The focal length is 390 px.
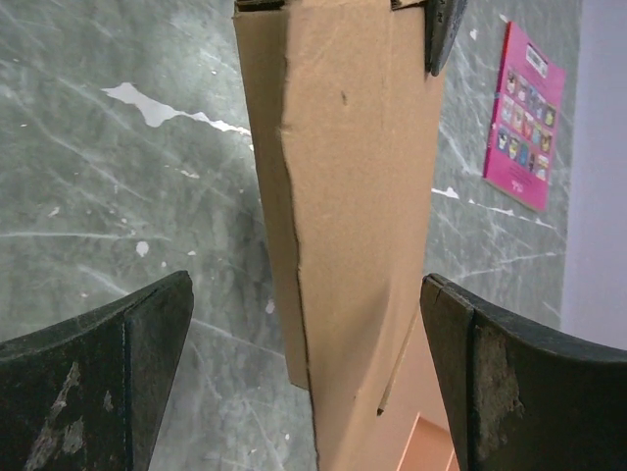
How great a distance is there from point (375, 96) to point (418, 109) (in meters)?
0.049

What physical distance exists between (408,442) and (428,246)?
17.1cm

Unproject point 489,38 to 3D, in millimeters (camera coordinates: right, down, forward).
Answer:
(190, -219, 431)

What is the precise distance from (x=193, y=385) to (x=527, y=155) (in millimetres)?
449

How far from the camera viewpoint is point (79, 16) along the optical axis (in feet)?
0.661

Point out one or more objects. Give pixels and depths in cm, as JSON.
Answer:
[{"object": "pink card", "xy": [527, 108], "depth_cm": 47.0}]

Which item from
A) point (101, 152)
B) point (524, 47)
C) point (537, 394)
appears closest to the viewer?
point (537, 394)

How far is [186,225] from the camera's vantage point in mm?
236

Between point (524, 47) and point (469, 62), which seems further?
point (524, 47)

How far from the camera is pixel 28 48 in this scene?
0.189 m

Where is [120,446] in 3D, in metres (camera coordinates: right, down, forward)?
(-0.050, 0.054, 0.095)

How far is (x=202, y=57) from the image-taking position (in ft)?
0.787

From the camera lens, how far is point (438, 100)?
0.170 metres

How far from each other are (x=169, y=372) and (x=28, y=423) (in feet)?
0.203

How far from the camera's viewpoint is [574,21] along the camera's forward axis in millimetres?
566

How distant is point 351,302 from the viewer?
119mm

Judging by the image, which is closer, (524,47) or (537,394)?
(537,394)

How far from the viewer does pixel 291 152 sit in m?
0.076
